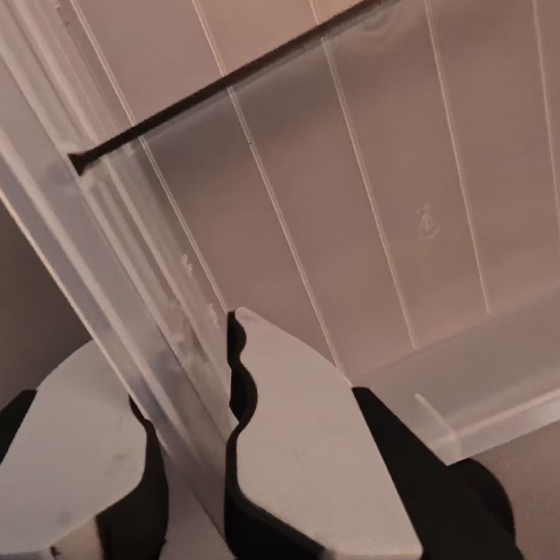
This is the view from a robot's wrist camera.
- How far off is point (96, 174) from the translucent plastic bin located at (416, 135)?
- 12.0 cm.
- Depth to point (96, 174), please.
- 11.8 cm.
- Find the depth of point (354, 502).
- 6.9 cm.
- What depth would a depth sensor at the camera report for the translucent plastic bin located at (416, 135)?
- 18.5 cm.
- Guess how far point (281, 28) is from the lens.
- 16.2 cm.
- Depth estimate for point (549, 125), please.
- 19.7 cm.
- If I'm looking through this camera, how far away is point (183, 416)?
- 9.9 cm.
